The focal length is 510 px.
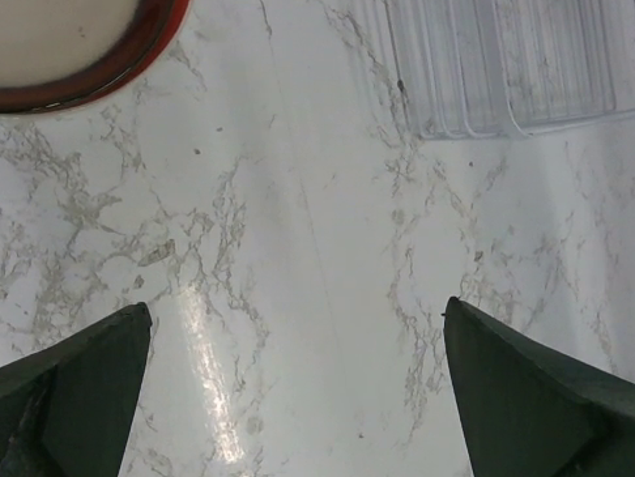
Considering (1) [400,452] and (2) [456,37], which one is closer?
(1) [400,452]

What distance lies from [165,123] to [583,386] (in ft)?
0.965

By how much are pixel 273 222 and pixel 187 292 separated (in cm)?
7.7

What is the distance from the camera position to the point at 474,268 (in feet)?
1.504

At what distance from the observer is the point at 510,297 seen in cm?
48.1

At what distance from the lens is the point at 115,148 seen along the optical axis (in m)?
0.309

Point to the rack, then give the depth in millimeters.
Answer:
(514, 41), 497 millimeters

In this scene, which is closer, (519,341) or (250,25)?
(519,341)

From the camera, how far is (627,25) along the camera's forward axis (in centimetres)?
59.7

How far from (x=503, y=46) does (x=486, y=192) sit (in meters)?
0.142

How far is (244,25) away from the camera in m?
0.356

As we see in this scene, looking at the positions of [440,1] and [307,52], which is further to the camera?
[440,1]

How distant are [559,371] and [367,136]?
329 millimetres

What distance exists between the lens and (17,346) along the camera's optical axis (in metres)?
0.277

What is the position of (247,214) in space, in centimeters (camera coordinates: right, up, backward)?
(-4.8, 1.6, -35.1)

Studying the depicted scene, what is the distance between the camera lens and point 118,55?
27.8 centimetres

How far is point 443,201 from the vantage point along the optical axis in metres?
0.443

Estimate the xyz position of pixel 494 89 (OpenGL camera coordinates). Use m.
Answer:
(0.163, 0.138, -0.481)
